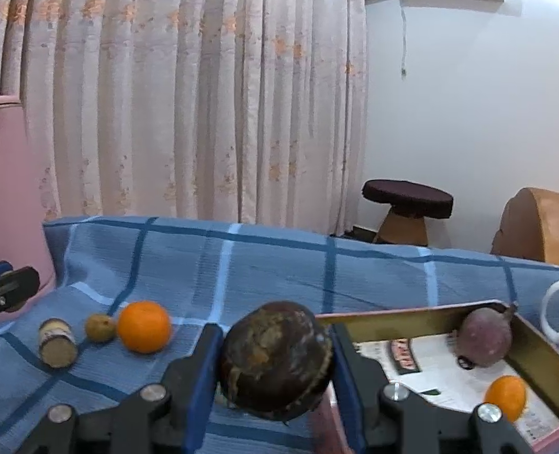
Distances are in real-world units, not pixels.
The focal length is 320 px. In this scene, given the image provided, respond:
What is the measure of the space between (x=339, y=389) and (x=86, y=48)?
113.7cm

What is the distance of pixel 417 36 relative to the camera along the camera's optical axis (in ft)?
6.608

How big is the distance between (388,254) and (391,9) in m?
2.630

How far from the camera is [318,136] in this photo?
6.703ft

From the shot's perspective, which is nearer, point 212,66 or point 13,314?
point 13,314

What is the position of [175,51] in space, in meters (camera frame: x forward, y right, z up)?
(1.057, -0.391, 0.683)

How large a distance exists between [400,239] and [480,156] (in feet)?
3.038

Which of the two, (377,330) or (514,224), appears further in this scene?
(514,224)

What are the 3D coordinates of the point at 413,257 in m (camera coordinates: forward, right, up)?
(0.316, 0.141, -0.030)

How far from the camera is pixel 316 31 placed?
1755 mm

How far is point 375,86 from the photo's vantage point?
2344 mm

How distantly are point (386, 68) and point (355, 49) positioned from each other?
0.336 metres

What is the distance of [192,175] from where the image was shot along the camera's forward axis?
132.3cm

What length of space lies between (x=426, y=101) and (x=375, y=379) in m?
2.545

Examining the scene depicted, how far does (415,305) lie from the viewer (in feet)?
0.933

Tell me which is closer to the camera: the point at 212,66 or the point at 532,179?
the point at 212,66

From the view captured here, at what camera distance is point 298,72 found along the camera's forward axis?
170.3 cm

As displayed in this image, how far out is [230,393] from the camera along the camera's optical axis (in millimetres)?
95

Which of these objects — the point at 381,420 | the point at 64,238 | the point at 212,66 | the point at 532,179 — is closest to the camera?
the point at 381,420

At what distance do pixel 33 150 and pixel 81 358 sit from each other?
88.4cm

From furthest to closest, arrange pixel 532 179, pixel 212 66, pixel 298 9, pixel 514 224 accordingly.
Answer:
pixel 532 179, pixel 298 9, pixel 514 224, pixel 212 66

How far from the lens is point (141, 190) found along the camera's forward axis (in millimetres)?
1161

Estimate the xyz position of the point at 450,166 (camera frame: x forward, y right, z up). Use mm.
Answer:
(2165, 1295, 483)
